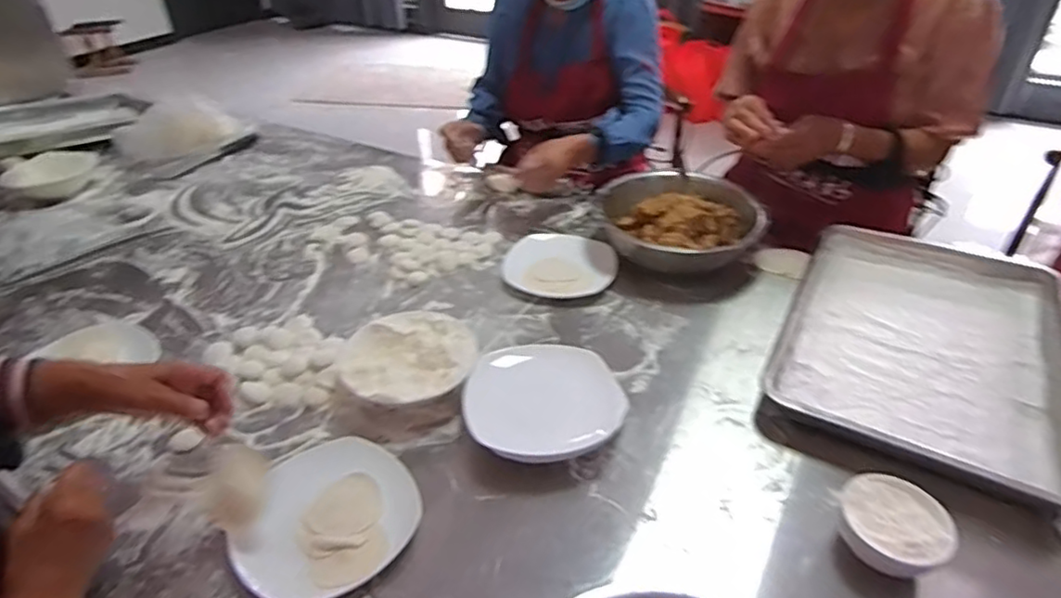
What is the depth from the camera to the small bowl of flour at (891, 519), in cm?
60.4
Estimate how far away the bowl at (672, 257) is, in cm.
104.1
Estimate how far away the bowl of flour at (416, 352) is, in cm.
79.6
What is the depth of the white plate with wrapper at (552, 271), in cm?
99.9
